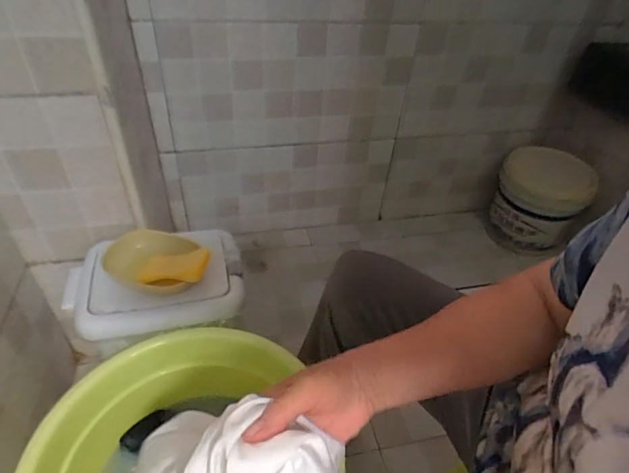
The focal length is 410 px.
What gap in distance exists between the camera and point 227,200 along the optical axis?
3.883 ft

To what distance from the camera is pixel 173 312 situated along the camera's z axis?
61.6cm

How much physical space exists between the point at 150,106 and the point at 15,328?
0.55 metres

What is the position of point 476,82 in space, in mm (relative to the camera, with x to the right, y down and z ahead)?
(421, -400, 1074)

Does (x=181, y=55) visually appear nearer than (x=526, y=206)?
Yes

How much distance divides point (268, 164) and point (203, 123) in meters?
0.20

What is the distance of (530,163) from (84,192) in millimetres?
1096

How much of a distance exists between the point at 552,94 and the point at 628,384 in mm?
1118

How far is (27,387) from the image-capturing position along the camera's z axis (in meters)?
0.67

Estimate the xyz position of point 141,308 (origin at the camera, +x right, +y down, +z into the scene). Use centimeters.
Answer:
(-25.5, 10.6, 61.2)

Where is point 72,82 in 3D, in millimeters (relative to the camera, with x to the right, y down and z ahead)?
(-322, -206, 553)

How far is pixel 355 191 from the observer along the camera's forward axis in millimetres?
1264

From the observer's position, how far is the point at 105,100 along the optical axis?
58.0 centimetres

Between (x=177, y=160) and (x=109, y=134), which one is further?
(x=177, y=160)

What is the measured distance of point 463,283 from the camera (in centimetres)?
115.7

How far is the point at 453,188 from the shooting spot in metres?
1.32

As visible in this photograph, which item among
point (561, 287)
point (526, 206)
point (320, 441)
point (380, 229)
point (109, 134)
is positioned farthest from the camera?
point (380, 229)

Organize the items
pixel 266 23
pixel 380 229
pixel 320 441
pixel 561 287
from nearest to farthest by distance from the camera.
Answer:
pixel 320 441, pixel 561 287, pixel 266 23, pixel 380 229

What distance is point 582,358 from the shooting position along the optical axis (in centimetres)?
27.0

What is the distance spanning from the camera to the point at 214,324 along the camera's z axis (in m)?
0.63

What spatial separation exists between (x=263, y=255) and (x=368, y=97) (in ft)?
1.70

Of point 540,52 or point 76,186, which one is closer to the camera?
point 76,186

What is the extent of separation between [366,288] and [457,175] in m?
0.87
